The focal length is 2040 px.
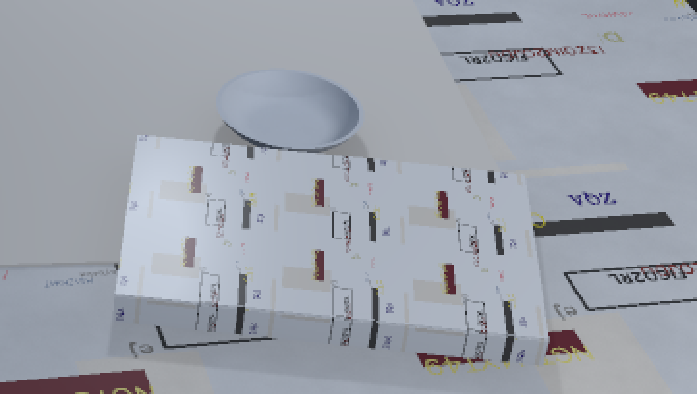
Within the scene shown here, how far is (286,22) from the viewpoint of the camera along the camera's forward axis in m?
1.40

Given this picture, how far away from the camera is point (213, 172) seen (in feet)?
3.96

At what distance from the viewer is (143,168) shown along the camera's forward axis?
1.20 metres

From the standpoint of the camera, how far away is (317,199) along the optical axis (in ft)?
3.93

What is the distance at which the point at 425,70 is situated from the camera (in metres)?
1.37

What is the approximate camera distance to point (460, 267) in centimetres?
116.0

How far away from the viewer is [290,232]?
1166 mm
